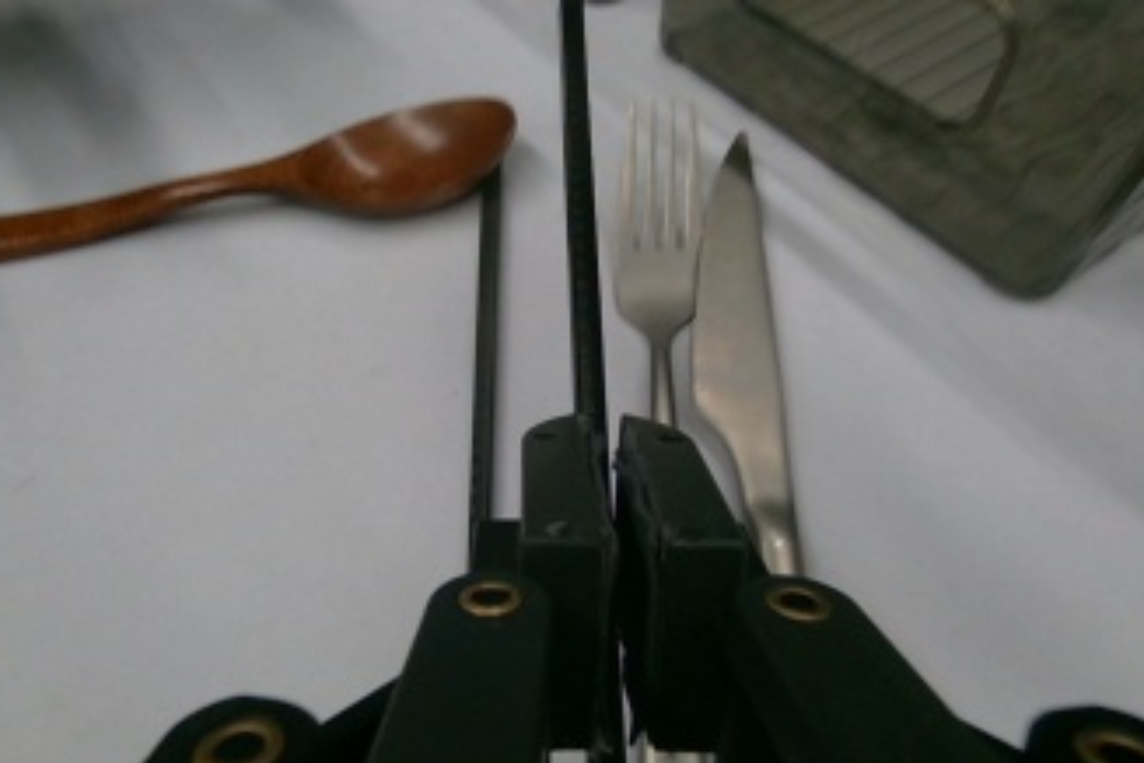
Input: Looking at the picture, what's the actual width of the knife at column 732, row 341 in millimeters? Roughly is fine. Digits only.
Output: 19
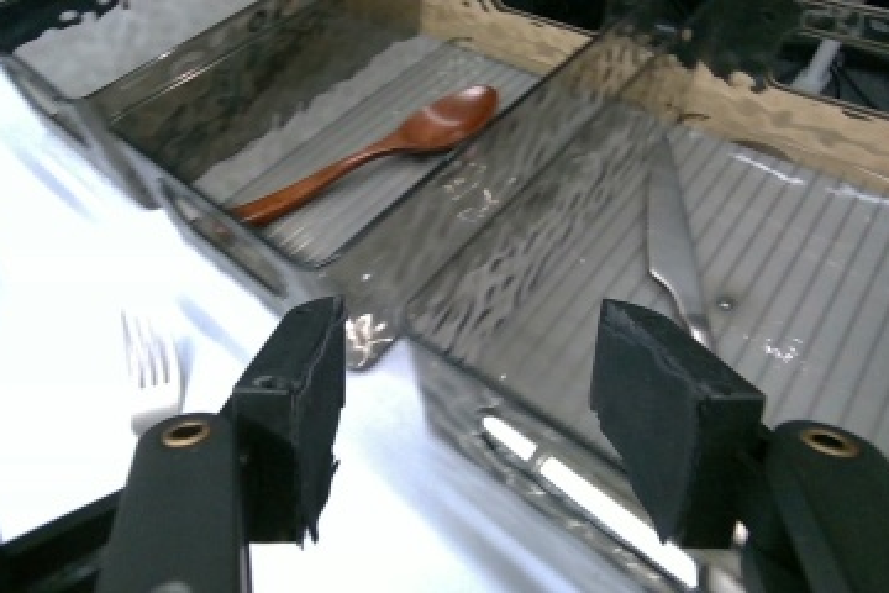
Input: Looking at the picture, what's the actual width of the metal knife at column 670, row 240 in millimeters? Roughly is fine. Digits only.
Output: 22
